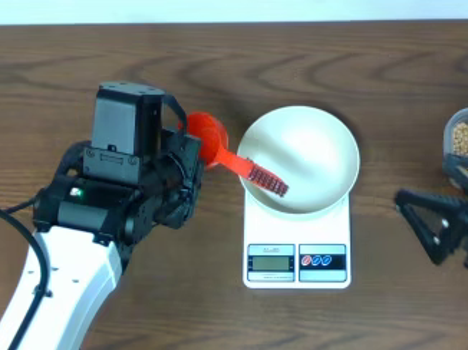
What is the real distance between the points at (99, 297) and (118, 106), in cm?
16.1
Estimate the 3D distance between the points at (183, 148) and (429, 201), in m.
0.25
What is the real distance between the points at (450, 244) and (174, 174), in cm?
27.6
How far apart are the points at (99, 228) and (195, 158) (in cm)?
19.4
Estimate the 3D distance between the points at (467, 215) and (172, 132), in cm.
30.3
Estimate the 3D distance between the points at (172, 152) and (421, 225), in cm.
26.3
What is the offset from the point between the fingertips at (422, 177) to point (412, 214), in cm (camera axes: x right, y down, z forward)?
-2.0, 4.1, -3.9
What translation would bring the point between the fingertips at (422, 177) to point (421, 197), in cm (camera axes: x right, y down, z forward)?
-1.5, 2.6, -5.5
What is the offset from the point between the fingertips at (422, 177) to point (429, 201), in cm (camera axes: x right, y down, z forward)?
-0.9, 3.0, -6.2
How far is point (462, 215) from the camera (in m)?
0.58
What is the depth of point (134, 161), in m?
0.56
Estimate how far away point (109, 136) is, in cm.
55.9
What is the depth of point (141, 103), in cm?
56.2
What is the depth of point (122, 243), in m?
0.53
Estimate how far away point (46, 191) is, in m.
0.55
